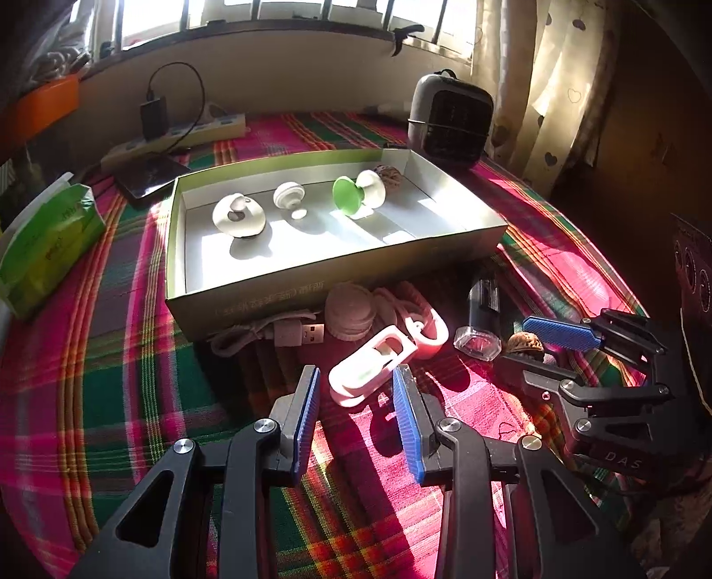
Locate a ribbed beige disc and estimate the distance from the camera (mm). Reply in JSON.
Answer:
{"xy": [349, 312], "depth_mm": 143}

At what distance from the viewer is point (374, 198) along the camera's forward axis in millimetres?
215

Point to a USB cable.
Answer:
(289, 332)

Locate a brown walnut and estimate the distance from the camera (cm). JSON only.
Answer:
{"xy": [527, 344], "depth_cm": 13.9}

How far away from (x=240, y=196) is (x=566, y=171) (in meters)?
1.062

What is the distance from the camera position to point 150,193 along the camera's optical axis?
0.207 metres

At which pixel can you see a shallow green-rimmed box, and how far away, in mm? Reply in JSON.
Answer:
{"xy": [312, 285], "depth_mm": 141}

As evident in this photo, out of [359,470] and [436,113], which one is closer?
[359,470]

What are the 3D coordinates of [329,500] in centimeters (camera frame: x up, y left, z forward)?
(-8.6, 1.1, 9.7)

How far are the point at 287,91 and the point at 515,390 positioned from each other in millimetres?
601

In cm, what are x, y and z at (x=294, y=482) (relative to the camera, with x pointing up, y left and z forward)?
(-5.0, 1.7, 6.4)

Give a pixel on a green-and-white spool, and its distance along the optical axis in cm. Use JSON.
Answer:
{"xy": [356, 194], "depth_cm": 20.0}

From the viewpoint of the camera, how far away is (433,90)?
25.1 cm

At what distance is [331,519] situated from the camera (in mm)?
91

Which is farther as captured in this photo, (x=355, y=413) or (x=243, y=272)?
(x=243, y=272)

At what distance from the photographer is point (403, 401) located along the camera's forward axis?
93 millimetres

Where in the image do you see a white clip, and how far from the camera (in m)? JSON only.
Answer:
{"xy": [374, 363], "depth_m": 0.122}

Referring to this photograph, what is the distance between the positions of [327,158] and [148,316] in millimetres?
204

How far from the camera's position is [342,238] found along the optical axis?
7.94 inches

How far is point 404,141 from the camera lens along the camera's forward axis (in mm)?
401

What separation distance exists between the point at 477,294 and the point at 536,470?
0.405 ft

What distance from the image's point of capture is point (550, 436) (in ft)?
0.404

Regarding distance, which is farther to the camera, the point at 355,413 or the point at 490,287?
the point at 490,287
